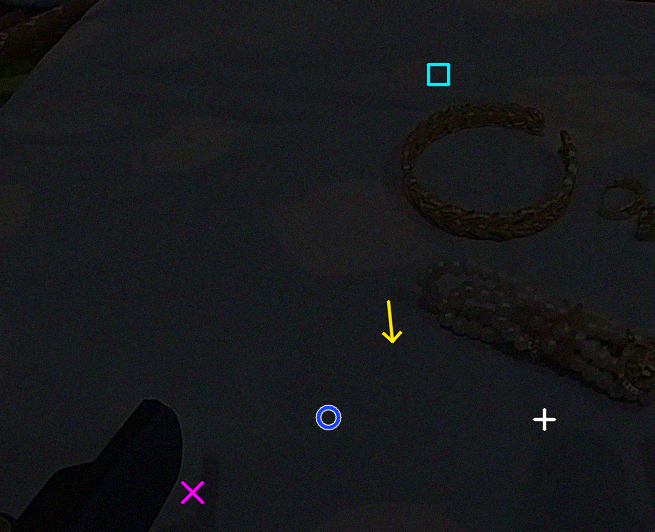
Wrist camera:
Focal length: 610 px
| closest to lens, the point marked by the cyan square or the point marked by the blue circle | point marked by the blue circle |
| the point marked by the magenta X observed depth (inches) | 5 |
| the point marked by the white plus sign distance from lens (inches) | 5 |
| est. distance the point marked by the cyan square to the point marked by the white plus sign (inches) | 6 |
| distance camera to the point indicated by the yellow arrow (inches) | 6 |
